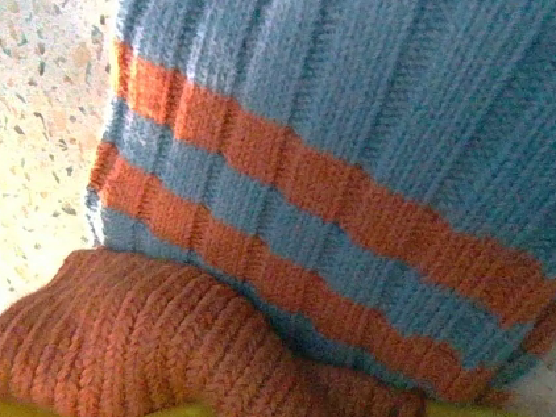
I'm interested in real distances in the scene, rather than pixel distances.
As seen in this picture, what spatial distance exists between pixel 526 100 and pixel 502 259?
0.069 feet

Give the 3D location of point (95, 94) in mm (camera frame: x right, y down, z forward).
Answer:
(-36, -23, 107)

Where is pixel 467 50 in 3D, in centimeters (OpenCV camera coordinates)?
(2.2, -1.9, 6.0)

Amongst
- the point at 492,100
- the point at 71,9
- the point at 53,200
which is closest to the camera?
the point at 492,100

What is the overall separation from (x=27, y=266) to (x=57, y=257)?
0.56 inches

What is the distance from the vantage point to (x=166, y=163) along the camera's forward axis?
88 millimetres

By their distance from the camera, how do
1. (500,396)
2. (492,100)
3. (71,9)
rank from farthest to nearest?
(71,9)
(500,396)
(492,100)

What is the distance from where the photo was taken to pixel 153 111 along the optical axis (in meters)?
0.086

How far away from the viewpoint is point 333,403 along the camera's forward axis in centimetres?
8.0

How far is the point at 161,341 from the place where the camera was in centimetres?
8.1

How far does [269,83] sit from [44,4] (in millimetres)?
59

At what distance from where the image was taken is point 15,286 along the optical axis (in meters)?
0.147

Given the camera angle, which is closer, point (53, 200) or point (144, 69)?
point (144, 69)

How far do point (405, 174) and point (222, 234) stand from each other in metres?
0.034

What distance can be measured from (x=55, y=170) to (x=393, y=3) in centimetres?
8.9

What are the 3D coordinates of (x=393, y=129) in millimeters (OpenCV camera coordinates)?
(15, -10, 67)

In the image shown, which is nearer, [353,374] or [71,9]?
[353,374]

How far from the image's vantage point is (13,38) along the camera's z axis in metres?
0.113

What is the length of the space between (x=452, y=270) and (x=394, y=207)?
12 millimetres

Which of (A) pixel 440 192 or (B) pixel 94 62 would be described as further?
(B) pixel 94 62

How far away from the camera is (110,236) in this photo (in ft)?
0.332

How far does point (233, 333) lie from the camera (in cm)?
8.1

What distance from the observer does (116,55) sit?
8.8 cm
